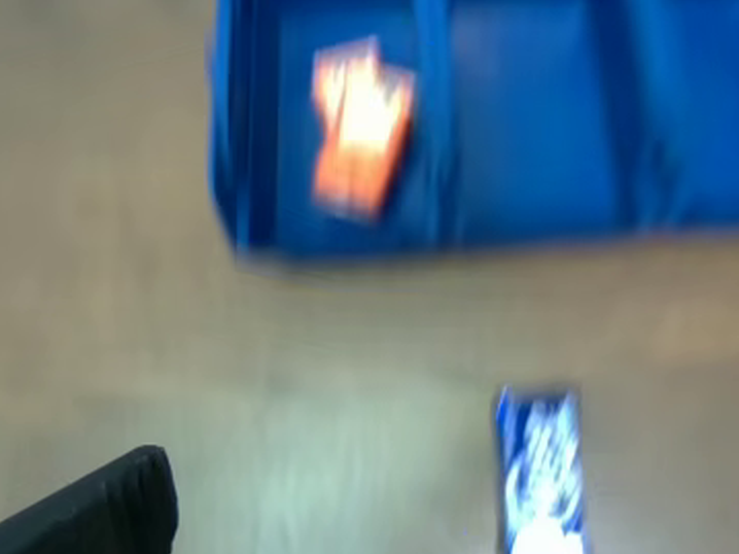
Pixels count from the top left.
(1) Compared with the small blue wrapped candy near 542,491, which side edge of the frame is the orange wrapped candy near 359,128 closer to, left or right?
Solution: left
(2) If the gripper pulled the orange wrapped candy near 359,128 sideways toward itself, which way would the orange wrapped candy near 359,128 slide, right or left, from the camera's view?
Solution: right
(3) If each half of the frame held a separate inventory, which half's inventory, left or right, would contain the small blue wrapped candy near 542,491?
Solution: right
